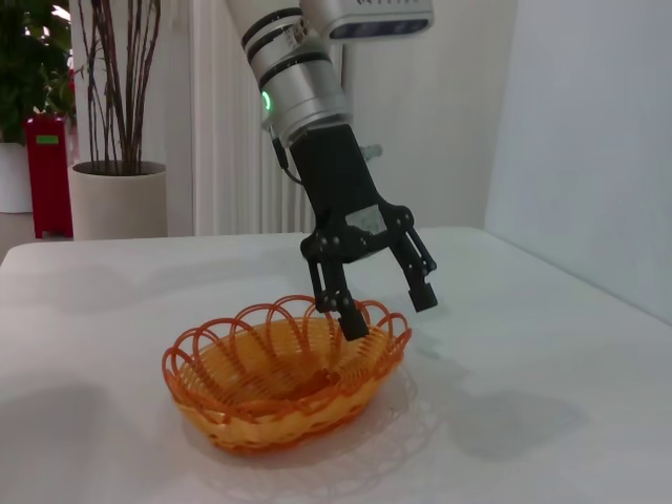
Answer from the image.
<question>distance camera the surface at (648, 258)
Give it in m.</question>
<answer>Approx. 0.598 meters</answer>
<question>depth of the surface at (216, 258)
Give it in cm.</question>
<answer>Approx. 69.0 centimeters</answer>
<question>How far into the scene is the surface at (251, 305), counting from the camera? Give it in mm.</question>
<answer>Approx. 571 millimeters</answer>
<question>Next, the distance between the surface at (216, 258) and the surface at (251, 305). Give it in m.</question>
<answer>Approx. 0.137 meters</answer>
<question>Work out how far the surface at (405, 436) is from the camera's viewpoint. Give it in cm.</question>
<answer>Approx. 38.8 centimeters</answer>
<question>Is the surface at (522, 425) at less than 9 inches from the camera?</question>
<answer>No</answer>
